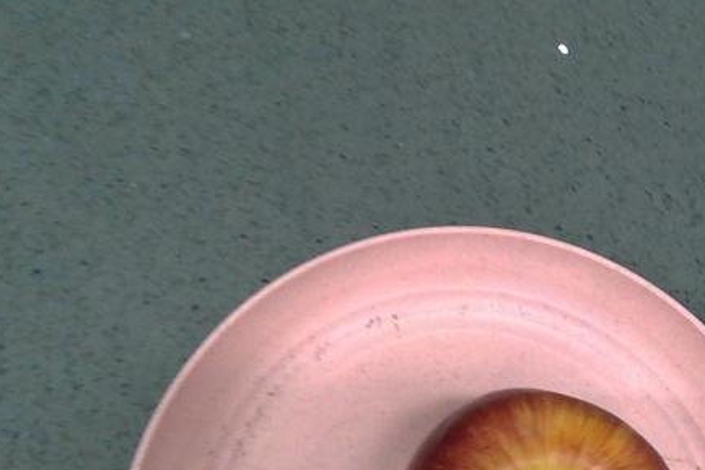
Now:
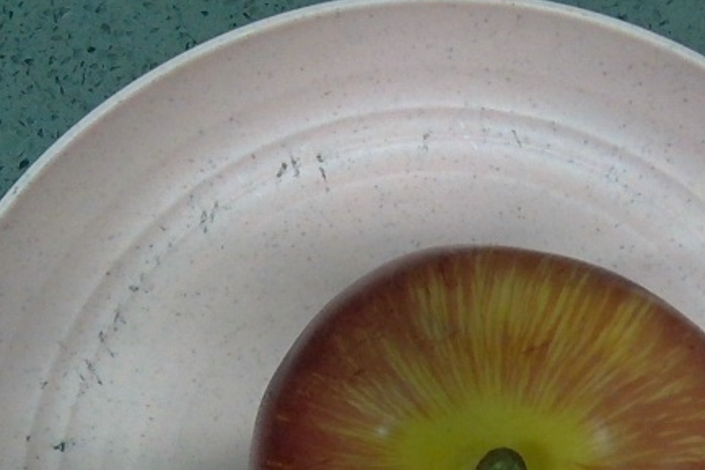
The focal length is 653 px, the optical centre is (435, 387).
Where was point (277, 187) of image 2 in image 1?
[366, 334]
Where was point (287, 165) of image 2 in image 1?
[373, 320]
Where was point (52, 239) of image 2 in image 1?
[229, 360]
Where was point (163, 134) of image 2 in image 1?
[302, 299]
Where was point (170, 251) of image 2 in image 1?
[296, 371]
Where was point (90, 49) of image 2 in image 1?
[240, 235]
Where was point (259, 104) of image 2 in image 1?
[361, 283]
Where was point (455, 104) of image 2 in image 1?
[483, 290]
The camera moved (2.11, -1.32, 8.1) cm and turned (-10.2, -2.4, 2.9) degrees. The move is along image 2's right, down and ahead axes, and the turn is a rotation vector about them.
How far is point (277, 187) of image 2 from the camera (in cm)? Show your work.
In image 1: (366, 334)
Lens distortion: small
Without the rotation = (366, 334) rotated by (10.2, 2.4, -2.9) degrees = (386, 217)
Disparity in x = 386 − 277 = 109 px
Pixels from centre = 386 − 435 = -49 px
Depth = (focal length × move right − pixels from centre × move ahead) / disparity = (653 × 2.11 − (-49) × 8.1) / 109 = (1377.83 − (-396.9)) / 109 = 1774.73 / 109 = 16.3 cm
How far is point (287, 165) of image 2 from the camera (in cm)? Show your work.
In image 1: (373, 320)
Lens distortion: small
Without the rotation = (373, 320) rotated by (10.2, 2.4, -2.9) degrees = (392, 202)
Disparity in x = 392 − 287 = 105 px
Pixels from centre = 392 − 435 = -43 px
Depth = (focal length × move right − pixels from centre × move ahead) / disparity = (653 × 2.11 − (-43) × 8.1) / 105 = (1377.83 − (-348.3)) / 105 = 1726.13 / 105 = 16.4 cm
